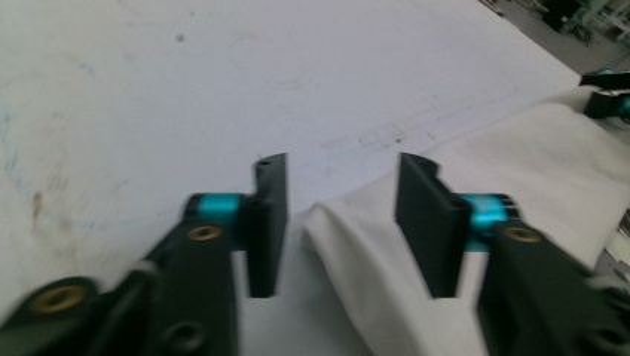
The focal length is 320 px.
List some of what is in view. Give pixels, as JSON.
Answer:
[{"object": "shirt", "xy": [522, 169]}]

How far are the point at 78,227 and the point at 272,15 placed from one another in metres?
0.213

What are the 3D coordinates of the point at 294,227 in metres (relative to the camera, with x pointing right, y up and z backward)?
(-0.009, -0.022, -0.141)

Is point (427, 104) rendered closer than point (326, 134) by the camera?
No

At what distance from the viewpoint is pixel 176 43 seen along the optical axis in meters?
0.193

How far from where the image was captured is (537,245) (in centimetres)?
6.8

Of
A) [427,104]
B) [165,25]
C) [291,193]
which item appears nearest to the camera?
[291,193]

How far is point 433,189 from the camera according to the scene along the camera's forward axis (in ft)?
0.285

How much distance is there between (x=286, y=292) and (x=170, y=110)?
10.5cm

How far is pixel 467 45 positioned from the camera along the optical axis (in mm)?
380

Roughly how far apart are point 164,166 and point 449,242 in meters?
0.116

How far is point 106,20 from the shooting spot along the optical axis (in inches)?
7.29

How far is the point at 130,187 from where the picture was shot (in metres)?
0.127

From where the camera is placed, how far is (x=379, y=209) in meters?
0.154

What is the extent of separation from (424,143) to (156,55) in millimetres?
173

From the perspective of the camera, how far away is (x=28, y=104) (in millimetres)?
134

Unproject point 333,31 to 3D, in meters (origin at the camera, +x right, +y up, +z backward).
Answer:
(0.016, 0.126, -0.276)

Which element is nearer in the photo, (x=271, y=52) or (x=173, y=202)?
(x=173, y=202)
